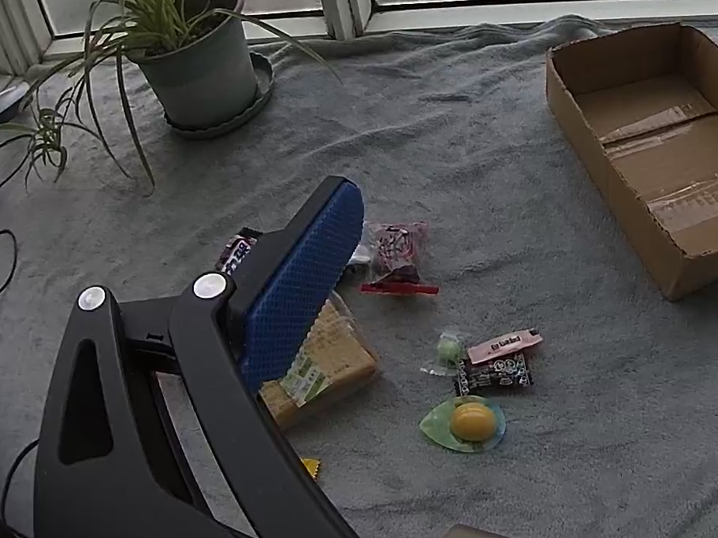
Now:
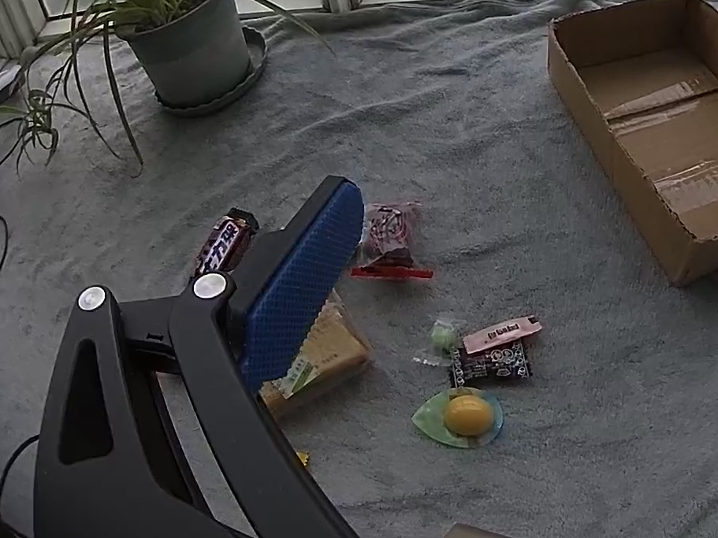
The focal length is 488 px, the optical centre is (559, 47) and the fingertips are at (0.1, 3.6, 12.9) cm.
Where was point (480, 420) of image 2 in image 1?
[484, 427]
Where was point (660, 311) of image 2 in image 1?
[653, 323]
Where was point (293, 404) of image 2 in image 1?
[306, 413]
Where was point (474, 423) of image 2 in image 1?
[478, 429]
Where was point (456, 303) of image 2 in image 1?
[461, 317]
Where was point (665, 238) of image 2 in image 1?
[658, 255]
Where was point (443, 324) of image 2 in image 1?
[448, 336]
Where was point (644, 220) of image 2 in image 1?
[638, 238]
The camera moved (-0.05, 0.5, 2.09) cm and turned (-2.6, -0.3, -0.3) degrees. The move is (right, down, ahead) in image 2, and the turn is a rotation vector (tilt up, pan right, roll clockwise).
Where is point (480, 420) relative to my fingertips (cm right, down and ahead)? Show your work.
Match in image 1: (484, 427)
Lens distortion: too large to triangulate
Depth by eye ≈ 21.2 cm
Right of the camera ≈ -4.4 cm
Down from the camera ≈ 21.0 cm
From the fingertips = (right, down, depth) − fingertips = (-4.4, 21.0, 21.2) − (0.1, 3.6, 12.9) = (-4.5, 17.4, 8.3) cm
Between the fingers? no
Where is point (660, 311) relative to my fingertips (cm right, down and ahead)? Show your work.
Match in image 1: (653, 323)
Lens distortion: too large to triangulate
Depth by eye ≈ 28.5 cm
Right of the camera ≈ 6.7 cm
Down from the camera ≈ 17.6 cm
From the fingertips = (right, down, depth) − fingertips = (6.7, 17.6, 28.5) − (0.1, 3.6, 12.9) = (6.6, 14.0, 15.6) cm
Between the fingers? no
